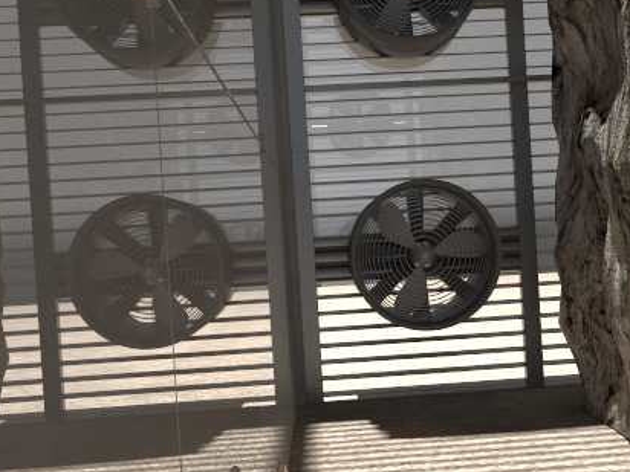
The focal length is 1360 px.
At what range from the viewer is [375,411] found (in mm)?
14420

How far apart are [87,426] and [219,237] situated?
2932 mm

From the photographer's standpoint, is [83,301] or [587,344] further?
[587,344]

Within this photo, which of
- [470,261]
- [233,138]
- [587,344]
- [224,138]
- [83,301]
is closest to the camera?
[83,301]

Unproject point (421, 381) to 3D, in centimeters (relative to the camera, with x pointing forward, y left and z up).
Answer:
(1571, -123, -169)

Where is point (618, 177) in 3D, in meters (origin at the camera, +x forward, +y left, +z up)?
(10.12, -2.30, 0.44)

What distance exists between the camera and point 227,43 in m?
6.26

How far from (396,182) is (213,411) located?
37.8ft

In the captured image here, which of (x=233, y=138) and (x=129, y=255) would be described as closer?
(x=129, y=255)

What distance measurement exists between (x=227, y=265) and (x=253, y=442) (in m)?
1.27

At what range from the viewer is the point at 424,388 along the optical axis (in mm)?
15514

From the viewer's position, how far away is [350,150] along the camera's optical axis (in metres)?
15.5

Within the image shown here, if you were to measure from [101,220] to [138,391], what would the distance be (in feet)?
1.48

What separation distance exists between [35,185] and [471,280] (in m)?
14.0

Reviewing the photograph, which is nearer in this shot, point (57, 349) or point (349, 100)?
point (57, 349)

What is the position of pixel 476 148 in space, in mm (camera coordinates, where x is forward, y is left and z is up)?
(15715, -1876, 1016)

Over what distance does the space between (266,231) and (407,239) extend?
556cm

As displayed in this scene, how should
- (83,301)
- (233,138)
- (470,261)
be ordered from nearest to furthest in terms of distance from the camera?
(83,301), (233,138), (470,261)

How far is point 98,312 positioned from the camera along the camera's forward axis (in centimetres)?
231

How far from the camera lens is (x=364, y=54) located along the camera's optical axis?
51.6 feet

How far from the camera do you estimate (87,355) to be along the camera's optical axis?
218 centimetres

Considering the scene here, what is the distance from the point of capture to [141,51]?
3111mm

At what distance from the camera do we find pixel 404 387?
51.2ft
